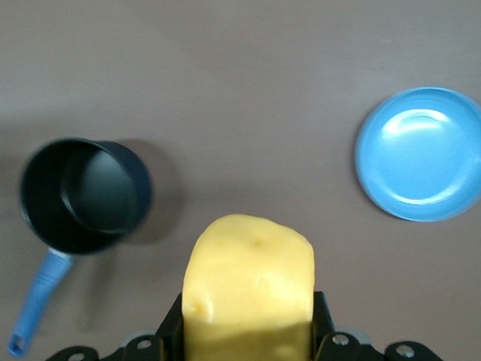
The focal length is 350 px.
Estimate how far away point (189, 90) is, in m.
0.551
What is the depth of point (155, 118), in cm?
55.9
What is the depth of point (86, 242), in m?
0.548
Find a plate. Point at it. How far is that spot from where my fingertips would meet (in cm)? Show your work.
Where the fingertips would meet: pixel (251, 308), depth ≈ 16.4 cm
Plate: pixel (427, 147), depth ≈ 53.1 cm
Forward = object depth - fingertip depth = 53.1 - 16.4 = 36.7 cm
Right of the fingertips ≈ 24.3 cm
Down from the fingertips ≈ -10.9 cm
Straight-line distance = √(forward² + right² + down²) = √(36.7² + 24.3² + (-10.9)²) = 45.3 cm
